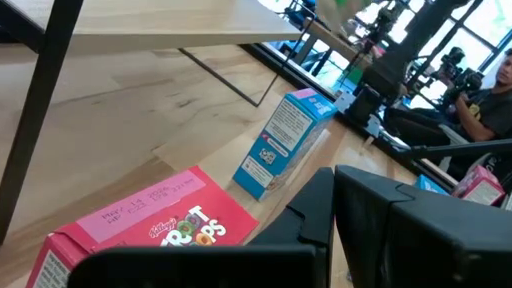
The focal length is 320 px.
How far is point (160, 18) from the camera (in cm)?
21.7
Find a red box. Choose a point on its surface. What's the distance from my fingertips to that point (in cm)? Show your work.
Where the fingertips would meet: at (331, 181), depth ~ 11.0 cm
Red box: at (480, 190), depth ~ 55.6 cm
Ahead = object depth - fingertip depth = 55.6 - 11.0 = 44.6 cm
Right of the fingertips ~ 29.9 cm
Down from the fingertips ~ 9.4 cm
Straight-line distance = sqrt(ahead**2 + right**2 + down**2) = sqrt(44.6**2 + 29.9**2 + 9.4**2) = 54.5 cm
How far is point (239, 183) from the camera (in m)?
0.367
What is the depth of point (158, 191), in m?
0.134
